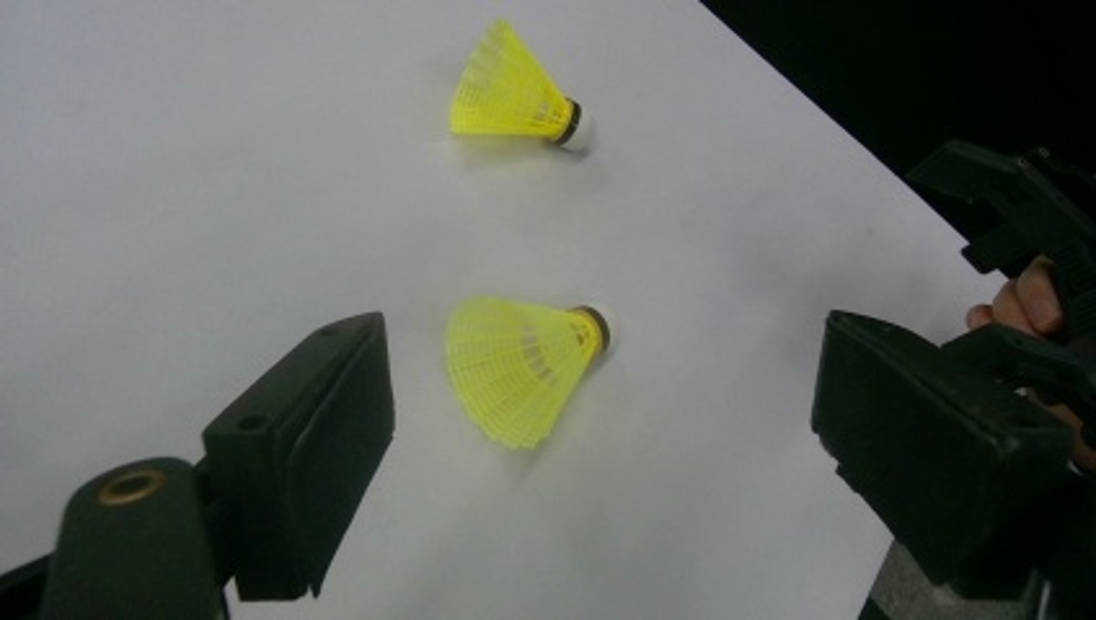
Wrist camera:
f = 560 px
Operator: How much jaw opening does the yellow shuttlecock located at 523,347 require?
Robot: 0.057 m
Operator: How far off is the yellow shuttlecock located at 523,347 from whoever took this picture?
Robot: 0.238 m
